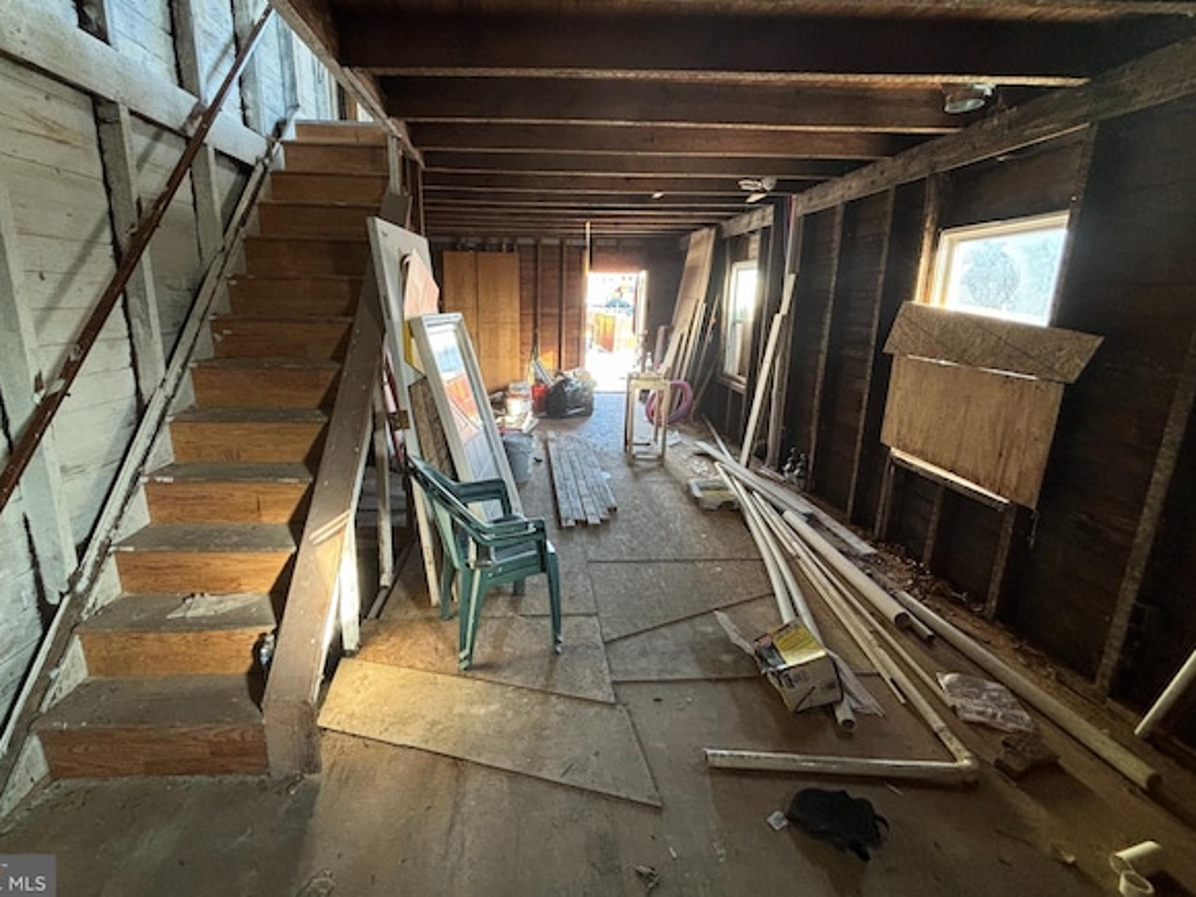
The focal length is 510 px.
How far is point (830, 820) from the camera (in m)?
1.513
